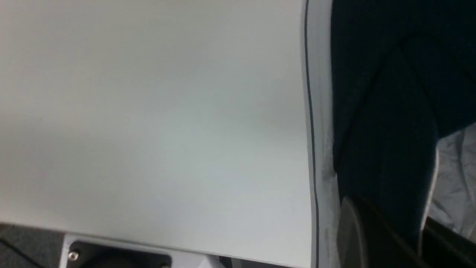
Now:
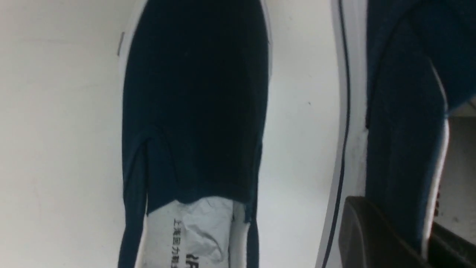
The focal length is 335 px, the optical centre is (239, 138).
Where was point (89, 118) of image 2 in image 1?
out of view
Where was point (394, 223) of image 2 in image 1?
on the gripper
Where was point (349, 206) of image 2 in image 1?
on the gripper
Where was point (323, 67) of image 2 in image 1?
out of view
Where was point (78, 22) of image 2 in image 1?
out of view
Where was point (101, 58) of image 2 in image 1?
out of view
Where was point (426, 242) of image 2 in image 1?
on the gripper
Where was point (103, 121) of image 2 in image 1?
out of view
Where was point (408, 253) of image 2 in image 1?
on the gripper
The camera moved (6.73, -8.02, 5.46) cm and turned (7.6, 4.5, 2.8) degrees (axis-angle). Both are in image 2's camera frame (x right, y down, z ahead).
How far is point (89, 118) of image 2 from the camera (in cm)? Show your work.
Match in image 1: out of view, so can't triangulate
Depth by eye: about 22.7 cm
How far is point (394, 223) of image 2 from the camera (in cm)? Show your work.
Match in image 1: it moves with the camera, so can't triangulate
Depth by eye: about 9.6 cm
